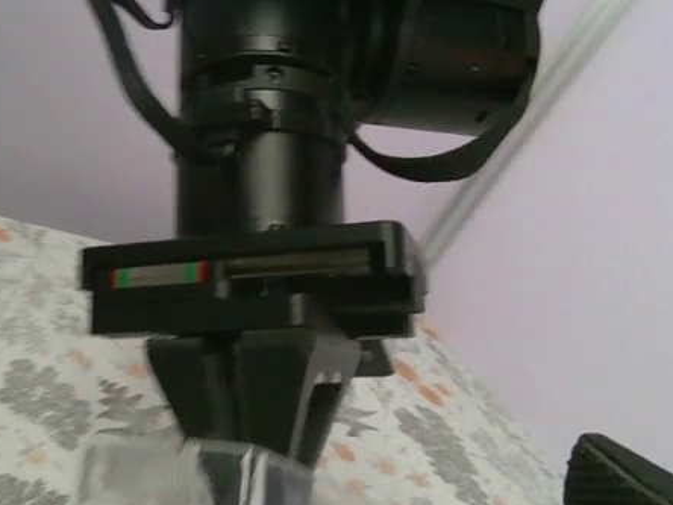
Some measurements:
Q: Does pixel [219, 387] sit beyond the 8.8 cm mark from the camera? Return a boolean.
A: True
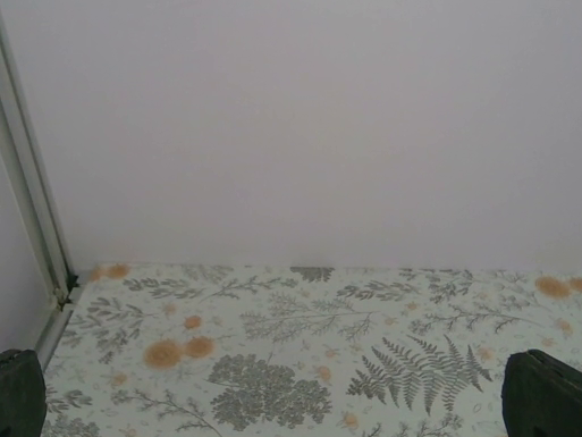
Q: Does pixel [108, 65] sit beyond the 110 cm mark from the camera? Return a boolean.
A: False
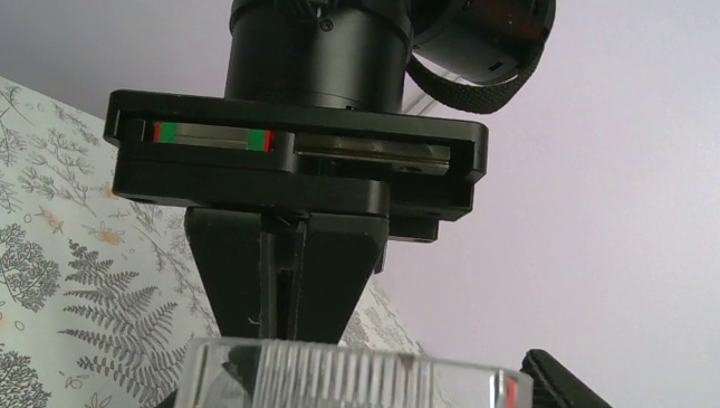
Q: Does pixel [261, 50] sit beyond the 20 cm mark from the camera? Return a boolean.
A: False
